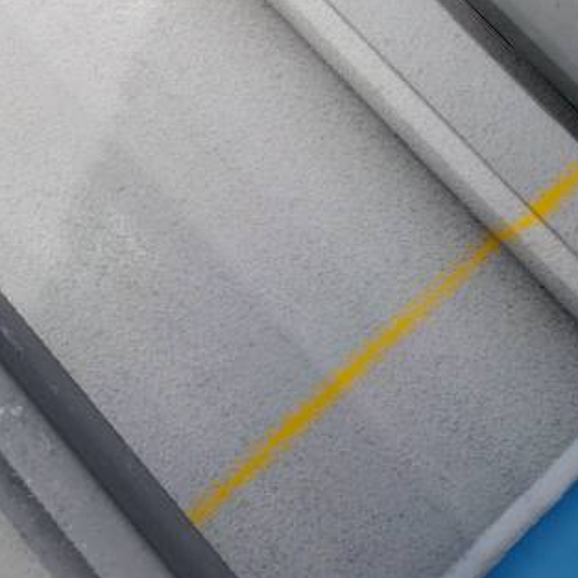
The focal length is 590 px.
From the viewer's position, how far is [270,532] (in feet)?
8.80

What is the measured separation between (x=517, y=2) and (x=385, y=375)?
191cm

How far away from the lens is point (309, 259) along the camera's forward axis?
2896 mm

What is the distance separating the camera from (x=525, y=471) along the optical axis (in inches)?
115

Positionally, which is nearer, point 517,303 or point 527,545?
point 527,545

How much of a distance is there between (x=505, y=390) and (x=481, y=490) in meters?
0.47

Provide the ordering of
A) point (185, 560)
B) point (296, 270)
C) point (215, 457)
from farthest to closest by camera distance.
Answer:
point (296, 270) > point (215, 457) > point (185, 560)

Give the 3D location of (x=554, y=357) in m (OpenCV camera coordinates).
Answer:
(1.23, 0.32, 3.03)

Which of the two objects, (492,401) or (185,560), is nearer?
(185,560)

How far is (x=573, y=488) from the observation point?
115 inches

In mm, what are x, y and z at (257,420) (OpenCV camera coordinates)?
(-163, 600, 2742)

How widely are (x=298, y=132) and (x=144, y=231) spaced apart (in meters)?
0.92

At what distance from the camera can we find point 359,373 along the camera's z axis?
2.86 metres

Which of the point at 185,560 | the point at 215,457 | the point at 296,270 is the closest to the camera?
the point at 185,560

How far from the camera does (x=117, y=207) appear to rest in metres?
2.77

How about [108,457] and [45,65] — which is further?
[45,65]

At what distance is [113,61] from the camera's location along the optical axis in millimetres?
2874

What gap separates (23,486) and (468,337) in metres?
2.59

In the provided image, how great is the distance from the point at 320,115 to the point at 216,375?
55.1 inches

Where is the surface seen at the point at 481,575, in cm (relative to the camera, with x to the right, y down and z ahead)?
(82, 127, 282)

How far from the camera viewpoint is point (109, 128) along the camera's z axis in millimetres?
2820

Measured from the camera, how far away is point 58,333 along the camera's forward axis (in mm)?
2639

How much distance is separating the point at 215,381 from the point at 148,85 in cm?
151
